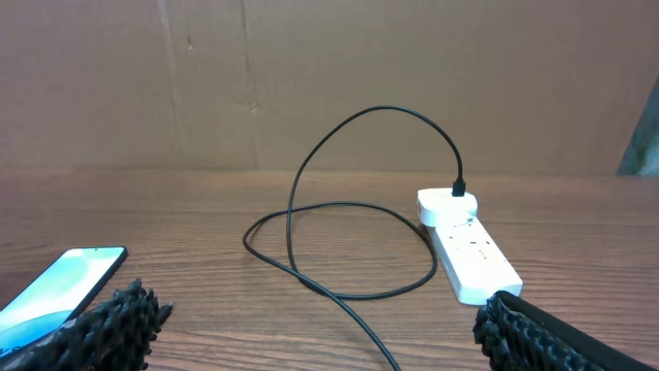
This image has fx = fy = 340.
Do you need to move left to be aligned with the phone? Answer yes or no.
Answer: yes
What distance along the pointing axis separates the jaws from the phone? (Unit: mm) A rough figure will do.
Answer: Around 190 mm to go.
